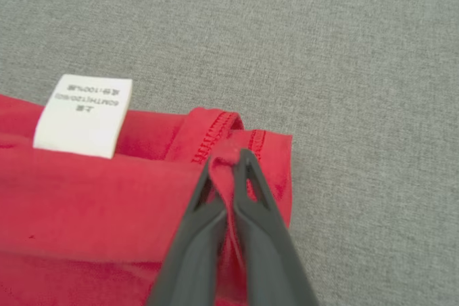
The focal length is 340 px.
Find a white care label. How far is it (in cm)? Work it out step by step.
Location: (82, 116)
Edges: (44, 108), (123, 119)
Size in pixels = √((123 - 44)² + (119 - 108)²) = 80 px
Physical size ≈ 2.9 cm
Depth = focal length × physical size / size in pixels = 340 × 2.9 / 80 = 12.3 cm
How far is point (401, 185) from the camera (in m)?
0.163
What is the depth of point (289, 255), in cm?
6.7
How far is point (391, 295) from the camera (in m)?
0.143
